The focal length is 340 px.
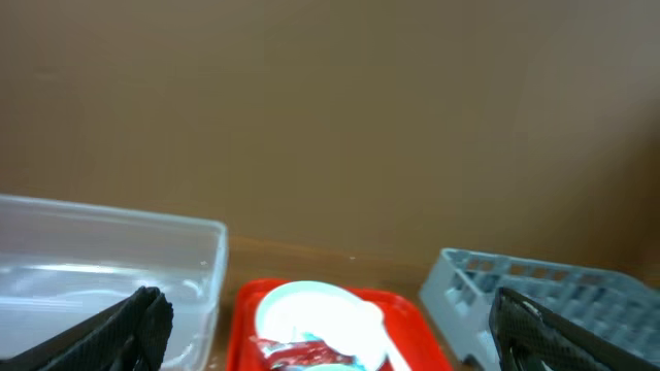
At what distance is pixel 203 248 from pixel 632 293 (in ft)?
2.881

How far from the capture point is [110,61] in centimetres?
51.3

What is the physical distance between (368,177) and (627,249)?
0.741m

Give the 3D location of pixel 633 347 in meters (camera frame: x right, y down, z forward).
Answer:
(0.582, 0.309, 0.637)

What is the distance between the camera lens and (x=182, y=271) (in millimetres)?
505

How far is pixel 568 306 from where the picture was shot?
0.697 m

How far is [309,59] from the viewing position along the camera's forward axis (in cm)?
56.0

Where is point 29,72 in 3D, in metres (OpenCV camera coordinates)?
(-0.455, -0.173, 0.501)

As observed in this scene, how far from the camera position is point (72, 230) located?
441 mm

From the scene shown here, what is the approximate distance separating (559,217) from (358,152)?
524mm

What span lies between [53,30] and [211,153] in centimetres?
28.1

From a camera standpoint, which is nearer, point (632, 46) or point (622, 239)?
point (632, 46)

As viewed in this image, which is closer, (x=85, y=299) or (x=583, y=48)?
(x=85, y=299)

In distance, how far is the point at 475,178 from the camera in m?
0.701

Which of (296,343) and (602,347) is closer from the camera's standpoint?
(602,347)

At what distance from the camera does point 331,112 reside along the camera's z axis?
59.9cm

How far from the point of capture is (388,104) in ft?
2.004

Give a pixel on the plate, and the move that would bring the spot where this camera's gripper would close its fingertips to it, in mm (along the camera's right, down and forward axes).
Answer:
(320,313), offset (-15, 160, 414)
